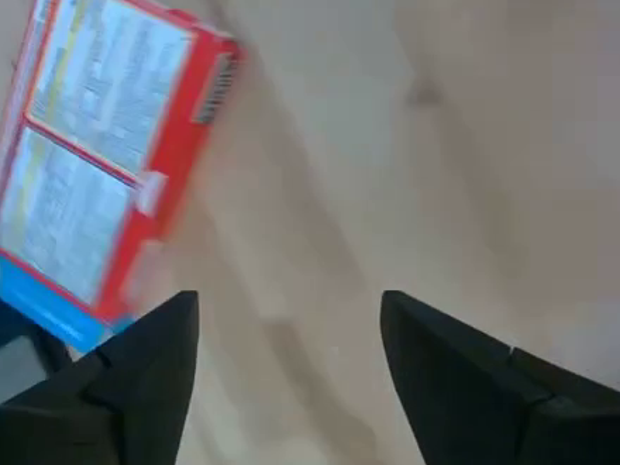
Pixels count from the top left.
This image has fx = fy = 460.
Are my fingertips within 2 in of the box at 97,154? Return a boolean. False
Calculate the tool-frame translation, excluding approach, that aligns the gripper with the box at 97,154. Left by 2.7 in, up by 1.0 in
